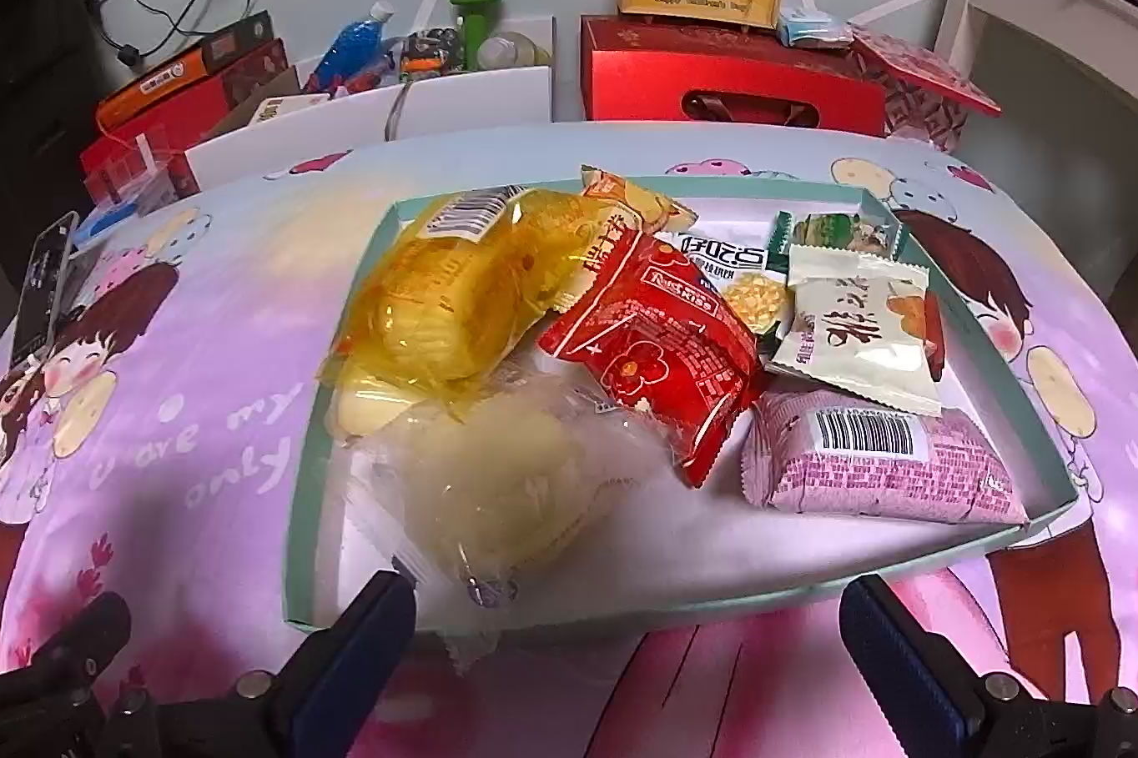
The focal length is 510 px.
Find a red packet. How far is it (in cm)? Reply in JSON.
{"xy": [657, 346], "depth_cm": 16.6}
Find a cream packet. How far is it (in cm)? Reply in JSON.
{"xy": [855, 330], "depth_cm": 16.5}
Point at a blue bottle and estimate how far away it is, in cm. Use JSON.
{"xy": [356, 42], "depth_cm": 46.6}
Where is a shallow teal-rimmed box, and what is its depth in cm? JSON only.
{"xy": [781, 597], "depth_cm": 13.7}
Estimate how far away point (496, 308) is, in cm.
14.8
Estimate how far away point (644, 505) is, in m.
0.18
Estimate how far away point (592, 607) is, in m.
0.16
